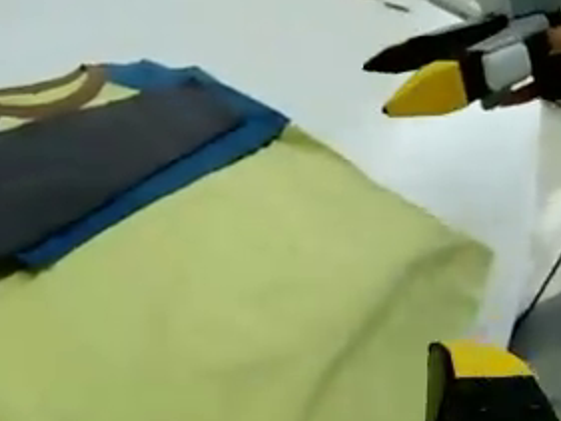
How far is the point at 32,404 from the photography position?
14.9 centimetres

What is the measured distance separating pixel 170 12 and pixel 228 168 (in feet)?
1.256

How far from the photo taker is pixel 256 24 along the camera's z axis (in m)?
0.620

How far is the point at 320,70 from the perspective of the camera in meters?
0.538

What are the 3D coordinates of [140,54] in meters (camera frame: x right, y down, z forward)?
(-0.152, -0.173, 0.430)

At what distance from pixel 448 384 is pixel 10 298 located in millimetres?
196

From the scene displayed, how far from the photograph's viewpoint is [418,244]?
0.319 metres

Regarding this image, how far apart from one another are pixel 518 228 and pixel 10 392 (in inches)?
17.33

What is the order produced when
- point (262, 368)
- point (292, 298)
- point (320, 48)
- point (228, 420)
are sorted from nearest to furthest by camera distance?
point (228, 420)
point (262, 368)
point (292, 298)
point (320, 48)

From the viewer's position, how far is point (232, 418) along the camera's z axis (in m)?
0.181

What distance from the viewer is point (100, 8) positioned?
0.517 m

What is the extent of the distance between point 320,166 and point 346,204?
47 millimetres

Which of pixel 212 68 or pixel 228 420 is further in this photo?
pixel 212 68

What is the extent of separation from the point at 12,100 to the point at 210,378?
0.911 feet

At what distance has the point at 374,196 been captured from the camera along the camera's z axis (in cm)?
35.1

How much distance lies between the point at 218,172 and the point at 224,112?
82 millimetres

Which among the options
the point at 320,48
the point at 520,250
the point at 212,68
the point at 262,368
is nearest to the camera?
the point at 262,368

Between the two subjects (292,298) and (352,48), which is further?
(352,48)

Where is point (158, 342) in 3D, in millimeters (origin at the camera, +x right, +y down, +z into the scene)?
(-57, 67, 197)

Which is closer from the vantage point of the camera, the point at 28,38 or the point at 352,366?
the point at 352,366

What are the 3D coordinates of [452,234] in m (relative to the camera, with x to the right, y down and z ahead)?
(0.149, 0.023, 0.343)

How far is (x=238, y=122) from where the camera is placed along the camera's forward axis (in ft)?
1.190

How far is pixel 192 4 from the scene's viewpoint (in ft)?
2.060
